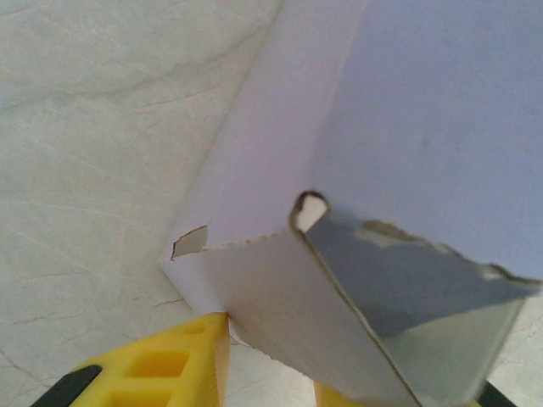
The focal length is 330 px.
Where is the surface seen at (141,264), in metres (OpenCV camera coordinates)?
(-0.057, 0.027, 0.151)

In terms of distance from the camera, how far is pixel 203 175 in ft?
0.53

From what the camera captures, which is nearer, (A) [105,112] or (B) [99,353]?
(B) [99,353]

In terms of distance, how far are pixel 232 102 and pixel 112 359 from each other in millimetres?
147

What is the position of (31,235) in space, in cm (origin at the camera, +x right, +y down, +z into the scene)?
(-9.9, 1.3, 13.9)

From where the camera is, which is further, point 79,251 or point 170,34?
point 170,34

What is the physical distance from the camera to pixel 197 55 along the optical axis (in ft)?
0.60

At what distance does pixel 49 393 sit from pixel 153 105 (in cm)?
14.1

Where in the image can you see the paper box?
[407, 127]

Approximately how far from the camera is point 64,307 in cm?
13.7

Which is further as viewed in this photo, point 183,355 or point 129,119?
point 129,119

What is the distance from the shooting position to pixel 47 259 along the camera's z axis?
0.14 metres

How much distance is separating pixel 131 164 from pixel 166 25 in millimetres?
83

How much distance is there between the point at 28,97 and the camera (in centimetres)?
15.1

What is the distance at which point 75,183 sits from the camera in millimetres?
149

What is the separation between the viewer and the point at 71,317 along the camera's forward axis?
137 mm

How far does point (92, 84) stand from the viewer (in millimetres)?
161

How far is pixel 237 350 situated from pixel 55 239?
0.10m
